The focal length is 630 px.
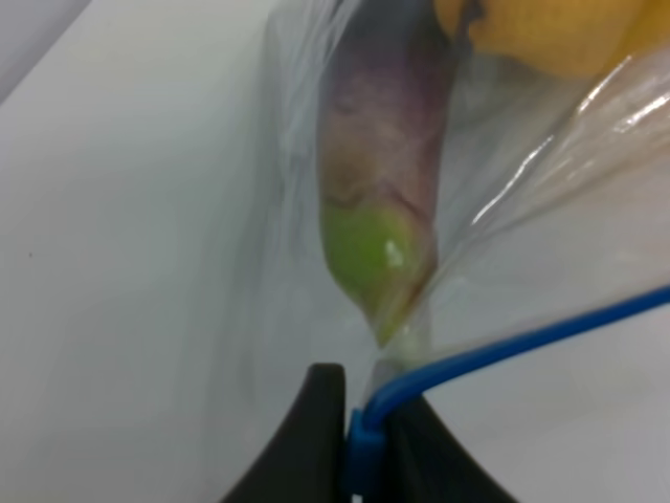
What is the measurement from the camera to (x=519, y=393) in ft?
0.630

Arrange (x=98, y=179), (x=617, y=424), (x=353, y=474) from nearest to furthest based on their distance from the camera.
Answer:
(x=353, y=474)
(x=617, y=424)
(x=98, y=179)

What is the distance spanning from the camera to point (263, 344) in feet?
0.721

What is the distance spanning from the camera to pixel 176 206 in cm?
24.0

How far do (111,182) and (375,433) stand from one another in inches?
7.44

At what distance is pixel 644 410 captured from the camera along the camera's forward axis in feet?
0.591

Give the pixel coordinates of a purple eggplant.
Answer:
(381,136)

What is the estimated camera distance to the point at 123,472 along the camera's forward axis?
216 millimetres

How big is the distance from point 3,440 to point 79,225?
0.083 m

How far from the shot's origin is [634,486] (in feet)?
0.582

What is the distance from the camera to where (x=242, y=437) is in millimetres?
211

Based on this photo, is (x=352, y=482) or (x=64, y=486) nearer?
(x=352, y=482)

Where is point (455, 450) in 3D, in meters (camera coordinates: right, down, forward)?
(0.016, 0.028, 0.091)

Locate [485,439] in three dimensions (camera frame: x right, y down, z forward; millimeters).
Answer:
(43, 54, 189)

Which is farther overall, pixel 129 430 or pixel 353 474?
pixel 129 430

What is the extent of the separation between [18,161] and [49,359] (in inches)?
3.51

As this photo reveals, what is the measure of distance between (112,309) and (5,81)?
0.428 feet

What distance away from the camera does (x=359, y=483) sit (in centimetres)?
10.1
